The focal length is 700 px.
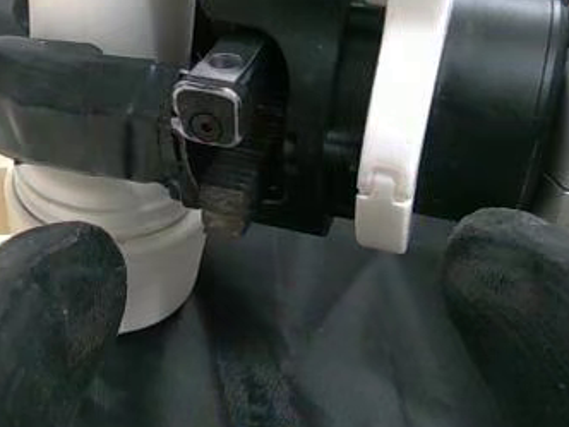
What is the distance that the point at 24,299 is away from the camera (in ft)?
0.228

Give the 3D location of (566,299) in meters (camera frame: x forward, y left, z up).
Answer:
(0.073, -0.028, -0.009)

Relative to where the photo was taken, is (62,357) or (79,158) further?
(79,158)

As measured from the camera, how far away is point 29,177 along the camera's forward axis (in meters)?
0.151

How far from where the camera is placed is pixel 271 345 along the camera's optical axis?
0.642 ft

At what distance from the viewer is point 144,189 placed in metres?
0.155

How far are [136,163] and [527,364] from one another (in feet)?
0.253

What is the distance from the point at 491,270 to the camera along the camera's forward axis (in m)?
0.089

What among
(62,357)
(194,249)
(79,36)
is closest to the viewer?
(62,357)

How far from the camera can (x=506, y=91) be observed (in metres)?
0.121

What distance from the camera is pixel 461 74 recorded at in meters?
0.123

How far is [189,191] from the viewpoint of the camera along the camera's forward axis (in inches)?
5.16

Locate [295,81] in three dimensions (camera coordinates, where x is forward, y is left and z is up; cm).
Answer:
(12.5, -0.2, 2.4)

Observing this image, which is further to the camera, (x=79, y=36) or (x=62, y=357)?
(x=79, y=36)

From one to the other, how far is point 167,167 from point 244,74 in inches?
0.95

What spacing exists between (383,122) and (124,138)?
46 mm

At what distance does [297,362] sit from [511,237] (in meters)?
0.116

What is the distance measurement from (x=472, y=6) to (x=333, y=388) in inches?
4.20

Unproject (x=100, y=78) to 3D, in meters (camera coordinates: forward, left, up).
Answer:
(0.124, 0.033, 0.025)

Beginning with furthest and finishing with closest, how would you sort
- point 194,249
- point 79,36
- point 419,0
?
point 194,249, point 79,36, point 419,0

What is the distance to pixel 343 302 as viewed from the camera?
21.6 cm

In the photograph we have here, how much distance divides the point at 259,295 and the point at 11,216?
0.258 ft
